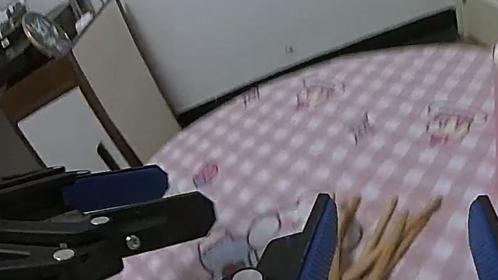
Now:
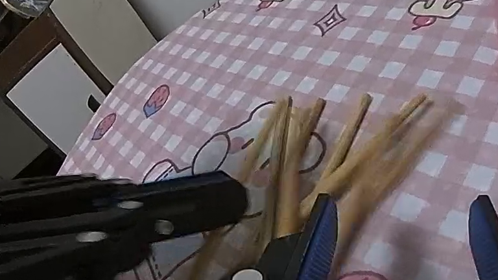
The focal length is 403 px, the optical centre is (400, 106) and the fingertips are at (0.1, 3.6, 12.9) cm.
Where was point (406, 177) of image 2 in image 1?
[424, 258]
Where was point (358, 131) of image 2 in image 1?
[388, 223]
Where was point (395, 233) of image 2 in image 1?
out of view
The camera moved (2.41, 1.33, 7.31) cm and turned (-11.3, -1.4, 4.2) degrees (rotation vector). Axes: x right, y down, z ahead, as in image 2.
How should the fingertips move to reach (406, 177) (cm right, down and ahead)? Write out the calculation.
Same point in image 1: (424, 258)
Lens distortion: too large to triangulate
Depth ~ 18.1 cm
Right of the camera = (x - centre x) * depth / focal length = (406 - 400) * 18.1 / 403 = 0.3 cm
Down from the camera = (y - centre y) * depth / focal length = (177 - 106) * 18.1 / 403 = 3.2 cm
Offset = (right, down, depth) - fingertips = (0.3, 3.2, 18.1) - (0.1, 3.6, 12.9) = (0.2, -0.4, 5.2) cm
Between the fingers? no
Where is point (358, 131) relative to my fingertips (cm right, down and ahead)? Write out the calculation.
Same point in image 1: (388, 223)
Lens distortion: small
With the camera's turn undone = (388, 223) rotated by (11.3, 1.4, -4.2) degrees = (404, 141)
Disparity in x = 404 - 358 = 46 px
Pixels from centre = 404 - 400 = 4 px
Depth = (focal length * move right - pixels from centre * move ahead) / disparity = (403 * 2.41 - 4 * 7.31) / 46 = (971.23 - 29.24) / 46 = 941.99 / 46 = 20.5 cm
Right of the camera = (x - centre x) * depth / focal length = (358 - 400) * 20.5 / 403 = -2.1 cm
Down from the camera = (y - centre y) * depth / focal length = (131 - 106) * 20.5 / 403 = 1.3 cm
Offset = (right, down, depth) - fingertips = (-2.1, 1.3, 20.5) - (0.1, 3.6, 12.9) = (-2.2, -2.3, 7.6) cm
Between the fingers? no
